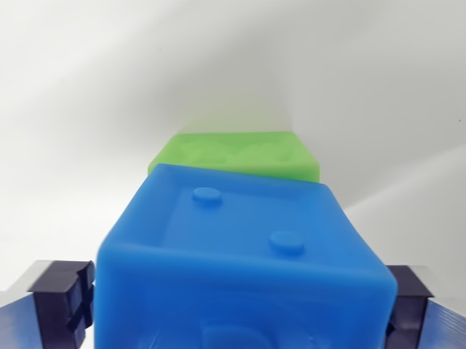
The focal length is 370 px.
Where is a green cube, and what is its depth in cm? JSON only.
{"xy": [269, 154], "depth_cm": 12.9}
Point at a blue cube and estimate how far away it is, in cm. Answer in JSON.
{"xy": [217, 259], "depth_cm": 6.7}
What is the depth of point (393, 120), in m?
0.161
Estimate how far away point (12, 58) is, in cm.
15.2
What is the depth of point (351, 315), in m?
0.070
